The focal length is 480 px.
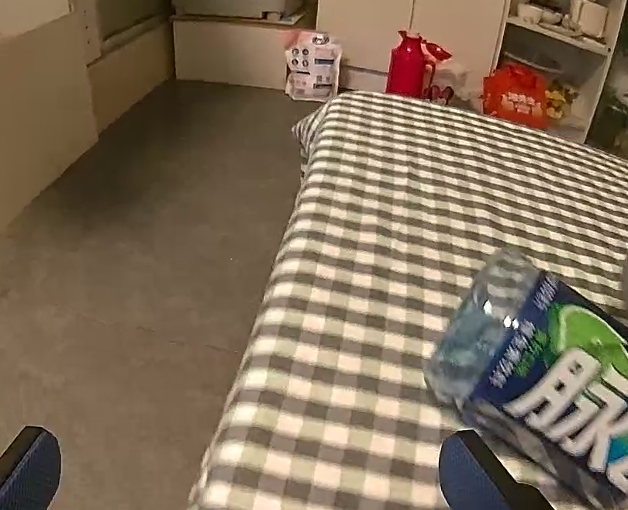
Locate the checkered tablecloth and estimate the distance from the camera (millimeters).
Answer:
(383, 265), 272 millimeters

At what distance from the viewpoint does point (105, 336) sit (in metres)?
0.829

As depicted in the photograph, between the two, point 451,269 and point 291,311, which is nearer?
point 291,311

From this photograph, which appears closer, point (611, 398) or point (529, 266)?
point (611, 398)

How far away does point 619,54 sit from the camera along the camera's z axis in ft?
5.475

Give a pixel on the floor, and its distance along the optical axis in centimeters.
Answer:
(34,311), 84.7 centimeters

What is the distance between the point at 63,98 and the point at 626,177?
51.67 inches

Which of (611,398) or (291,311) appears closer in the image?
(611,398)

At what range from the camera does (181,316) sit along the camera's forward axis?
0.891 m

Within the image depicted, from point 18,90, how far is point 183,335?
75.0 centimetres

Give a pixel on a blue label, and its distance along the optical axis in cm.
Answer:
(561, 381), 15.0 cm

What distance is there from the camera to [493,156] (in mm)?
401

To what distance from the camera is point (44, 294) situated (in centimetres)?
88.5

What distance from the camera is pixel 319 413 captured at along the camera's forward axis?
0.195 meters

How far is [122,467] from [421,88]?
137.2 cm

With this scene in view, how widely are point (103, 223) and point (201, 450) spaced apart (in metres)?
0.644

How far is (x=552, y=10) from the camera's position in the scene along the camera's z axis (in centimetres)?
165.1

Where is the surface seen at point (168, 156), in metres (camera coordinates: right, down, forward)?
(-0.420, -0.294, 1.339)

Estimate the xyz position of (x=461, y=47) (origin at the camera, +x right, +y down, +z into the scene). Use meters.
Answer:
(0.583, -0.796, 1.654)

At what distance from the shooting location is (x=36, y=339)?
0.799 m
